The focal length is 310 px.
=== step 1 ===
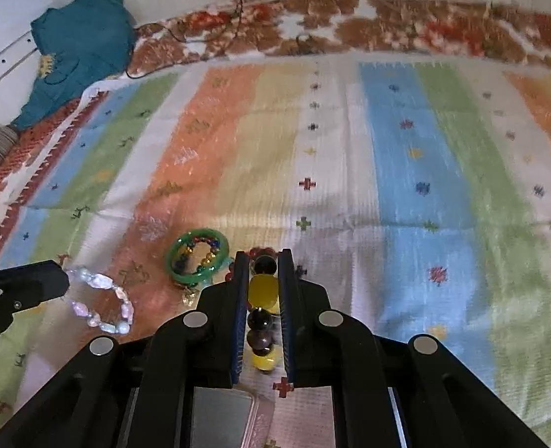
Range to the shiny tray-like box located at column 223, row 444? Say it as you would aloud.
Six inches
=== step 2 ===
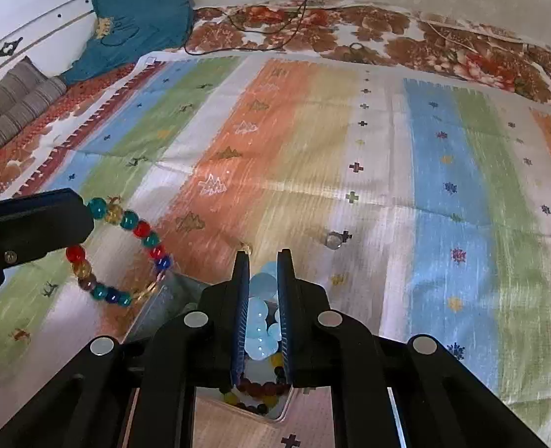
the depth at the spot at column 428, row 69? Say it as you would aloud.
Twenty-four inches
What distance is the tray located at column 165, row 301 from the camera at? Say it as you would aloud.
Ten inches
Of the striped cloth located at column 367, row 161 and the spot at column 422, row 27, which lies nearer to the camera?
The striped cloth located at column 367, row 161
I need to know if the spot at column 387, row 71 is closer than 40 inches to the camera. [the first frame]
Yes
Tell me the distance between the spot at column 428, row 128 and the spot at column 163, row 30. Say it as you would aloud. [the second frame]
Thirty-two inches
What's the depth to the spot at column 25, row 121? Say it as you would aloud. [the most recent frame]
Twenty-three inches
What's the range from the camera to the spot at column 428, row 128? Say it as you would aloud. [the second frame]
Eighteen inches
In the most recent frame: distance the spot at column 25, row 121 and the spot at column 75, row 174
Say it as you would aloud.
Fifteen inches
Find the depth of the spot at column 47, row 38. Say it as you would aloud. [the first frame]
Twenty-eight inches
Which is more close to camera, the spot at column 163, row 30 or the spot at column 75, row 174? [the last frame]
The spot at column 75, row 174
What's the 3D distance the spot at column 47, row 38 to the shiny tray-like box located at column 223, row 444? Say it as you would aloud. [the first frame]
Fifty inches
